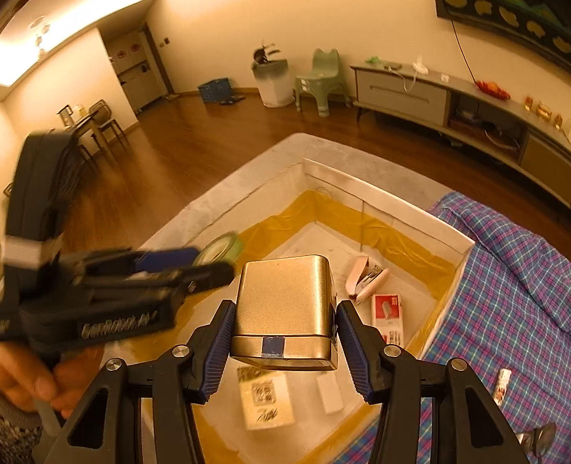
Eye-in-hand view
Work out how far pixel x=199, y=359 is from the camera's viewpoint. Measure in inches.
The z-distance from the camera to pixel x=199, y=359 is 2.8 in.
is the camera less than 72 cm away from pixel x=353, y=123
no
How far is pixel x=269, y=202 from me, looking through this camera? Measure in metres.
Pixel x=269, y=202 has a depth from the camera of 0.282 m.
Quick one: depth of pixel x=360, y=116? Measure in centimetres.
The depth of pixel x=360, y=116 is 156.6 cm.
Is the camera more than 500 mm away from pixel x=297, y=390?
no
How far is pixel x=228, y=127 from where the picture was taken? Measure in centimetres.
The camera sees pixel x=228, y=127 at a depth of 192.8 cm.
